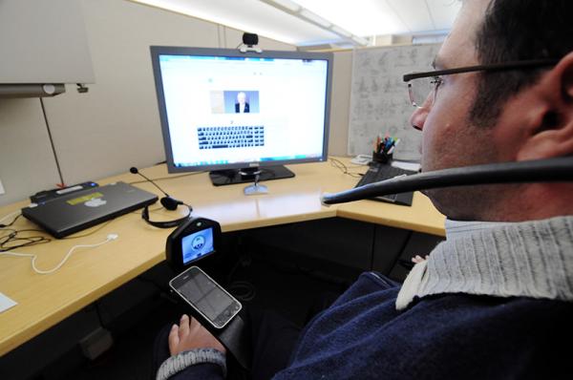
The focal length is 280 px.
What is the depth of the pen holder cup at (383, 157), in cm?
117.0
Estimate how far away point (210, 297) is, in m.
0.532
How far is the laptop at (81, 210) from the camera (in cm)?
71.5
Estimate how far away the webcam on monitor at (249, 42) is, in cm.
91.1
